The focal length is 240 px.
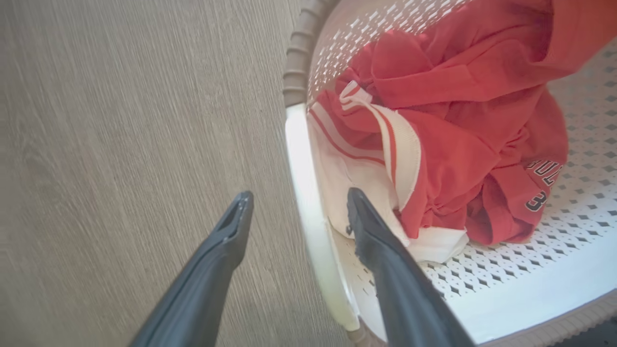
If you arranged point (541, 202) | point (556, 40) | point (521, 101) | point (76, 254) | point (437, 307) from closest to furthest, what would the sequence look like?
point (437, 307) < point (556, 40) < point (521, 101) < point (541, 202) < point (76, 254)

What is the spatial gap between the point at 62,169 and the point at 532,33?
1.463 feet

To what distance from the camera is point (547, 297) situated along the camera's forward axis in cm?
16.0

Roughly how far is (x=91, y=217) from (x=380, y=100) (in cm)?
32.5

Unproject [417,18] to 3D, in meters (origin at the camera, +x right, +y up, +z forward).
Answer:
(0.081, 0.108, 0.169)

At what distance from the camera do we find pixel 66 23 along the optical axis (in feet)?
0.75

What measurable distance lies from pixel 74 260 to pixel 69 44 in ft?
0.78

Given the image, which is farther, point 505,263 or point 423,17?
point 505,263

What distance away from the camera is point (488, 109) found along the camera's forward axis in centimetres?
19.8

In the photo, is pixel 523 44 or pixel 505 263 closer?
pixel 523 44

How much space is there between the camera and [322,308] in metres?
0.30

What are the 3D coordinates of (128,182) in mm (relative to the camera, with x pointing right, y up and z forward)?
(-194, -19, 253)

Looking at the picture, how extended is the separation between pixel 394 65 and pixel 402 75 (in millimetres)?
10

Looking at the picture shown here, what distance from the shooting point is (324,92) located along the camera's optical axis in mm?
194

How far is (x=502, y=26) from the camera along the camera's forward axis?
0.17 metres

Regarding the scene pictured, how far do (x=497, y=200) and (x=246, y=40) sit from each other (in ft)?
0.99

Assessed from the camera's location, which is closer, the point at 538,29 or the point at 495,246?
the point at 538,29

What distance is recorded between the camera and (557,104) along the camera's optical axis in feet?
0.72

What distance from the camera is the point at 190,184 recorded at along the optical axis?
0.856 ft

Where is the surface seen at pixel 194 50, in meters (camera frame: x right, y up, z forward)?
(-0.118, 0.121, 0.245)

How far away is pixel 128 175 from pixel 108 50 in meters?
0.13

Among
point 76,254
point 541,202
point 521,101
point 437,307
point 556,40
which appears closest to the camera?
point 437,307

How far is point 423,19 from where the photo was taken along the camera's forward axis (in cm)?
17.2
